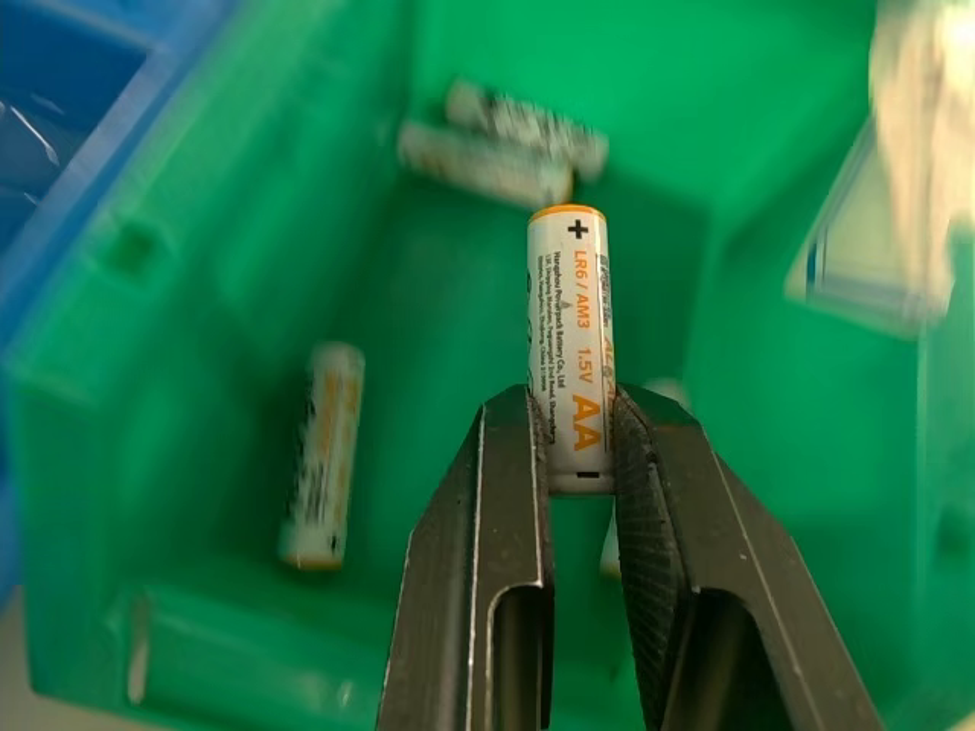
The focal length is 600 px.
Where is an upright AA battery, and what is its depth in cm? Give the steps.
Pixel: (567, 343)
Edge pixels: (528, 349), (612, 348)
Size in the image = √((612 - 528)² + (349 - 348)²) = 84 px
True size ≈ 1.3 cm
Depth = focal length × true size / size in the image = 600 × 1.3 / 84 = 9.3 cm
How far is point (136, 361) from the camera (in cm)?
9.0
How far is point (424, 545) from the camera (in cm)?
6.2
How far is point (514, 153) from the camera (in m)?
0.222
